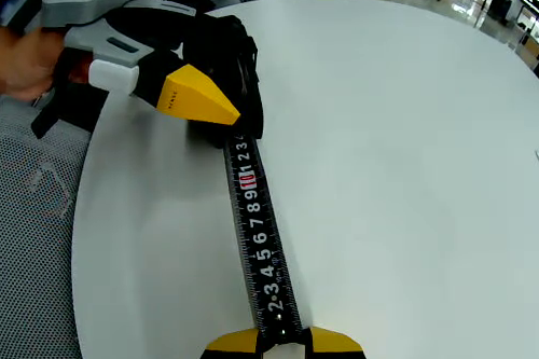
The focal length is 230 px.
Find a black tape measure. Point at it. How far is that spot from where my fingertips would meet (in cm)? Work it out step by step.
Where the fingertips would meet: pixel (292, 319), depth ≈ 12.5 cm
Black tape measure: pixel (266, 277), depth ≈ 11.6 cm
Ahead = object depth − fingertip depth = 11.6 − 12.5 = -0.9 cm
Right of the fingertips ≈ -1.4 cm
Down from the fingertips ≈ -2.9 cm
Total distance = √(ahead² + right² + down²) = √((-0.9)² + (-1.4)² + (-2.9)²) = 3.3 cm
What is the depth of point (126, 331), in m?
0.13
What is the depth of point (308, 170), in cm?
15.6
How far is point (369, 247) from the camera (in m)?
0.14
